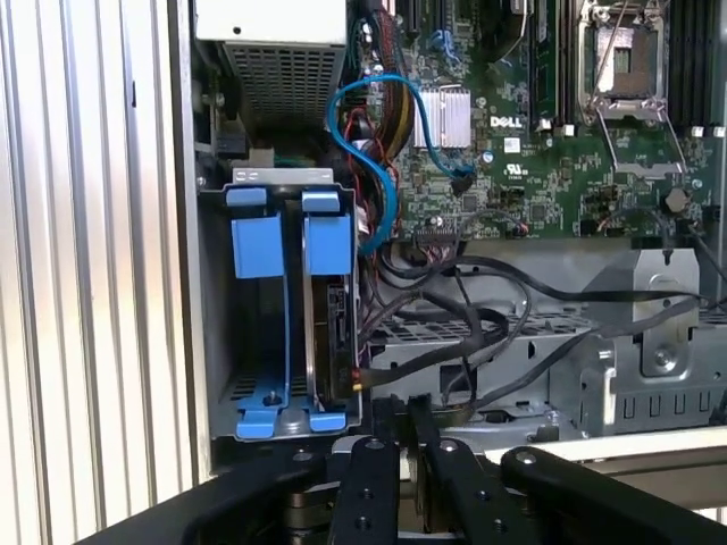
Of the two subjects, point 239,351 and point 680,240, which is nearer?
point 239,351

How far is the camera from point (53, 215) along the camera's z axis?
0.316 metres

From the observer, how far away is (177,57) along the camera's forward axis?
178mm

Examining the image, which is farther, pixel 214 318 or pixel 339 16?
pixel 214 318

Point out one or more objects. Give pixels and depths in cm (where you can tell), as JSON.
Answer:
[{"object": "black cables", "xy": [434, 358]}, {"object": "disk", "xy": [339, 328], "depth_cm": 21.1}]

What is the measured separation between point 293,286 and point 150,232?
15.9 centimetres

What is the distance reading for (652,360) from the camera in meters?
0.296

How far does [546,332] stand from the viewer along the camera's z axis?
0.299 meters

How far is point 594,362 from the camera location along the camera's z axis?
9.29 inches

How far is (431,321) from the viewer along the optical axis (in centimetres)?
33.0

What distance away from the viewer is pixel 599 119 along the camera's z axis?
1.166ft

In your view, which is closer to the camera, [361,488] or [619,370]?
[361,488]

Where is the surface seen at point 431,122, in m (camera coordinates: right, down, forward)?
(0.051, -0.117, 0.336)

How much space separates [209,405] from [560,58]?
34.1 centimetres

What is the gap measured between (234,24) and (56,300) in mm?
247

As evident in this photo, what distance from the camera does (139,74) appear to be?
323 millimetres

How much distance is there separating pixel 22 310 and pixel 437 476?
1.113ft

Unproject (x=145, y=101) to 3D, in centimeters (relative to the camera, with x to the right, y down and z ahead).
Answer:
(-15.8, -12.9, 32.4)
